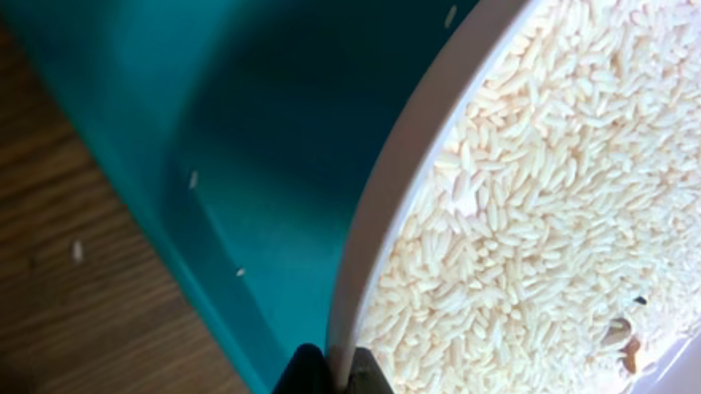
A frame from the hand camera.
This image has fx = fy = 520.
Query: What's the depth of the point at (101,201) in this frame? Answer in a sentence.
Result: The point at (101,201) has a depth from the camera of 6.0 inches.
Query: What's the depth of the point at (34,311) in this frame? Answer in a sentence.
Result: The point at (34,311) has a depth from the camera of 6.3 inches.
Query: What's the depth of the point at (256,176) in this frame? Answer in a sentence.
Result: The point at (256,176) has a depth from the camera of 6.6 inches.
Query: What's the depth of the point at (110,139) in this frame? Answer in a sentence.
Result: The point at (110,139) has a depth from the camera of 5.6 inches.
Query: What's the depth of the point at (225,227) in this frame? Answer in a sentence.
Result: The point at (225,227) has a depth from the camera of 6.8 inches.
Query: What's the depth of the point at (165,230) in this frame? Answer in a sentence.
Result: The point at (165,230) has a depth from the camera of 6.4 inches.
